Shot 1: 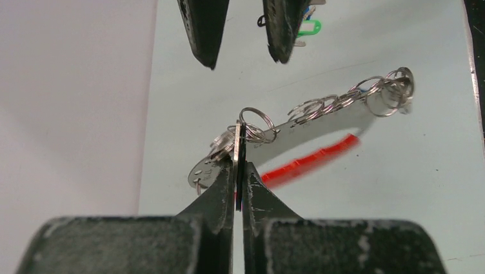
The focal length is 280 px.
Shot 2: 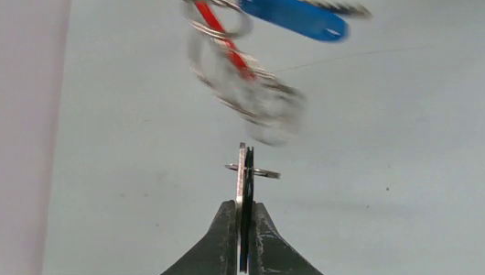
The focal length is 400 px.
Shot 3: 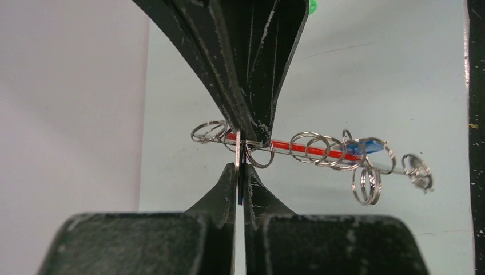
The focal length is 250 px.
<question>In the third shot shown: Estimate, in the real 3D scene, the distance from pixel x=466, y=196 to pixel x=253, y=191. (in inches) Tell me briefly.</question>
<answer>Straight-line distance, pixel x=466, y=196 to pixel x=253, y=191: 11.6 inches.</answer>
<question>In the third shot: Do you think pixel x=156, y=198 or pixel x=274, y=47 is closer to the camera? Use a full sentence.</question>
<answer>Comparing how far pixel x=156, y=198 and pixel x=274, y=47 are from the camera, the nearer is pixel x=274, y=47.</answer>
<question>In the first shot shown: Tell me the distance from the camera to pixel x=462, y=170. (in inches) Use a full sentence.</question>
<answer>Pixel x=462, y=170 appears at a camera distance of 11.8 inches.</answer>
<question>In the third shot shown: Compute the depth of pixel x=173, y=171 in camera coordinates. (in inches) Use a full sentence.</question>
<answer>The z-distance from the camera to pixel x=173, y=171 is 23.6 inches.</answer>
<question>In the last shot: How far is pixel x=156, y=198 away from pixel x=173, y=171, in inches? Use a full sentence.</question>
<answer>The Euclidean distance from pixel x=156, y=198 to pixel x=173, y=171 measures 4.1 inches.</answer>
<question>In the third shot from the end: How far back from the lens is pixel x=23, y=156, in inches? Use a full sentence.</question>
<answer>The camera sees pixel x=23, y=156 at a depth of 22.0 inches.</answer>
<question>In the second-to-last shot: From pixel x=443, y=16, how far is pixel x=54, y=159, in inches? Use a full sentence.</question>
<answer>The straight-line distance between pixel x=443, y=16 and pixel x=54, y=159 is 24.2 inches.</answer>
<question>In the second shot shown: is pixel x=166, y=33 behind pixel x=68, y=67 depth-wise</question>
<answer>No.</answer>
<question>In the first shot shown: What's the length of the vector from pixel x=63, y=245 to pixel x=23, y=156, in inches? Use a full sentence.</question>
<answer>Measured in 3D, the distance from pixel x=63, y=245 to pixel x=23, y=156 is 26.6 inches.</answer>
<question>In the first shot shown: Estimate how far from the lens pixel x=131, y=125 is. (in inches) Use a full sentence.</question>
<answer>Pixel x=131, y=125 has a depth from the camera of 29.1 inches.</answer>
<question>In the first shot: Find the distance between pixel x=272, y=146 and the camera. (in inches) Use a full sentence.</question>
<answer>Relative to the camera, pixel x=272, y=146 sits at a depth of 18.2 inches.</answer>
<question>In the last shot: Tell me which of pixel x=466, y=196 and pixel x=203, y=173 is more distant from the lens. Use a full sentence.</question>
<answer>Of pixel x=466, y=196 and pixel x=203, y=173, the one sitting further away is pixel x=203, y=173.</answer>
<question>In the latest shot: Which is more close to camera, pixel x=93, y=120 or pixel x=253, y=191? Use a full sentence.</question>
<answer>Looking at pixel x=93, y=120 and pixel x=253, y=191, what sits nearer the lens is pixel x=253, y=191.</answer>
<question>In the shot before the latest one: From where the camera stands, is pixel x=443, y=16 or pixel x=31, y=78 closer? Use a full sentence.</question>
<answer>Between pixel x=443, y=16 and pixel x=31, y=78, the one more in the foreground is pixel x=443, y=16.</answer>
